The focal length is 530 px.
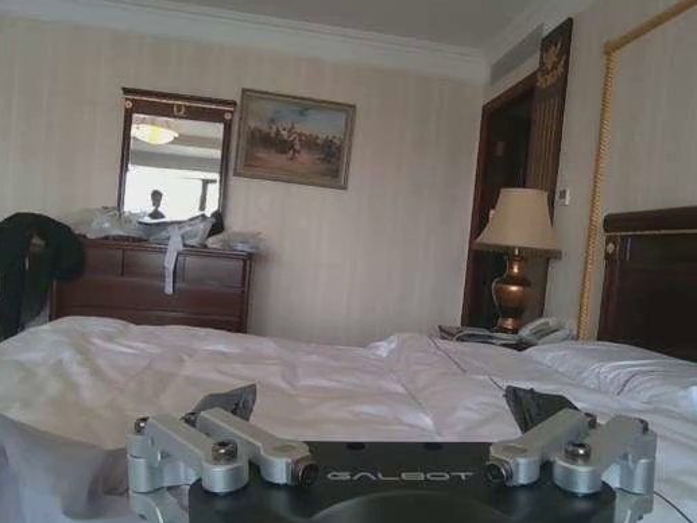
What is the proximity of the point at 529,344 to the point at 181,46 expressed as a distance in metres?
3.03

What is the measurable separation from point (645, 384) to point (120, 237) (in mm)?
2906

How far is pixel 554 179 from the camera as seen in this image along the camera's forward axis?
111.57 inches

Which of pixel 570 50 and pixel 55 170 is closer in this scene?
pixel 570 50

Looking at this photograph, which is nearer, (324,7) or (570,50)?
(570,50)

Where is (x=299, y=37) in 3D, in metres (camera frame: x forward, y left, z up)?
(3.800, 0.345, 1.601)

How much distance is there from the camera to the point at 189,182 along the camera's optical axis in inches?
144.49

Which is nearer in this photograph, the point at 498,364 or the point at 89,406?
the point at 89,406

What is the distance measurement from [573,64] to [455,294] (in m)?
1.84

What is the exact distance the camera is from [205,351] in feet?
5.04

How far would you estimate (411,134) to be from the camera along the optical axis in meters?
3.93

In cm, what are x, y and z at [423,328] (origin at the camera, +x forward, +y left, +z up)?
(398.4, -57.2, -50.8)

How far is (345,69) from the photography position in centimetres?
385.3

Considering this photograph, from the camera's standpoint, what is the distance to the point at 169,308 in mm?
3244

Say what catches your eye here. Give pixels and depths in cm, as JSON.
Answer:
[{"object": "clothes", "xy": [27, 506], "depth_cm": 46.0}]

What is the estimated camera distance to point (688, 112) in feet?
6.29

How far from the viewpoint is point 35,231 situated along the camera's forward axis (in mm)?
2947

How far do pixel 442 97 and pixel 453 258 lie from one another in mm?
1203
